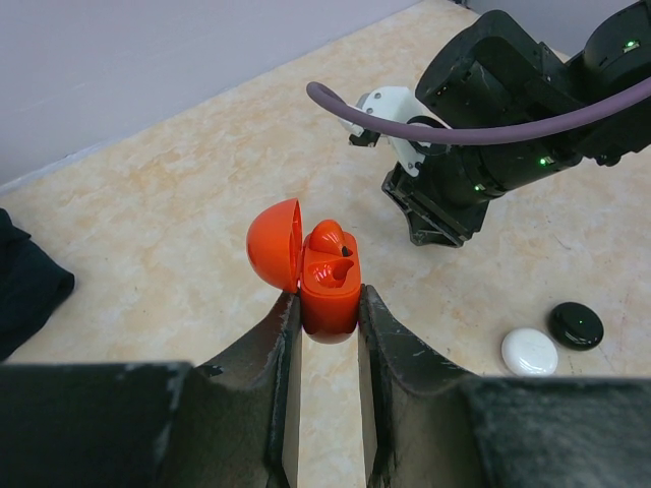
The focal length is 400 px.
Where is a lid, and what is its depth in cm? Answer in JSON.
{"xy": [275, 238], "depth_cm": 12.3}
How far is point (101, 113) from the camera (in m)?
0.542
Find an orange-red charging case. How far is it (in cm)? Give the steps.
Location: (327, 273)
Opposite edges: (267, 209), (356, 316)
Apparent size = √((356 - 267)² + (316 - 209)²) = 139 px
Real size ≈ 4.6 cm
Depth = focal length × real size / apparent size = 400 × 4.6 / 139 = 13.2 cm
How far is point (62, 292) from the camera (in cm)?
42.2
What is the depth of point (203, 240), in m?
0.470
